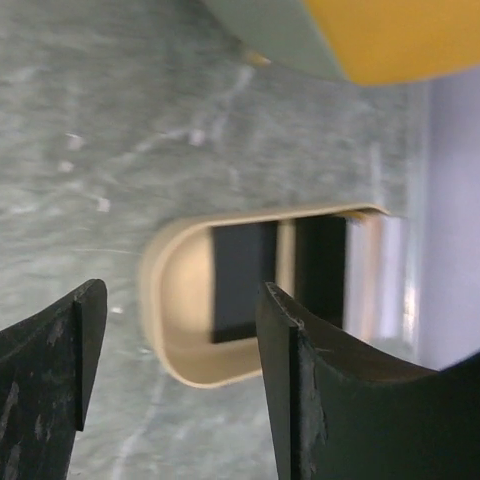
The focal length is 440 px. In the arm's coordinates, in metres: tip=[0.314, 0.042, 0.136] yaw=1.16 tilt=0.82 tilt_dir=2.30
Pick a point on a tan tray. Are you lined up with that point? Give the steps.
Tan tray: pixel (205, 364)
Going straight down, the gripper lands at: (102, 241)
Offset right in the image ≈ 0.061 m
Offset up in the image ≈ -0.082 m
Image right, in the arm's axes = (cos(yaw), sin(yaw)) = (cos(1.16), sin(1.16)) = (0.399, 0.917)
Image up, in the arm's axes = (-sin(yaw), cos(yaw)) = (-0.917, 0.399)
Move = offset right × image right + offset up × image up = 0.061 × (0.399, 0.917) + (-0.082) × (-0.917, 0.399) = (0.100, 0.023) m
Target = tip + move = (0.314, 0.042) + (0.100, 0.023) = (0.414, 0.065) m
Length of the move = √(0.100² + 0.023²) = 0.103 m
Lined up (within 0.02 m)? 0.103 ≥ 0.02, so no
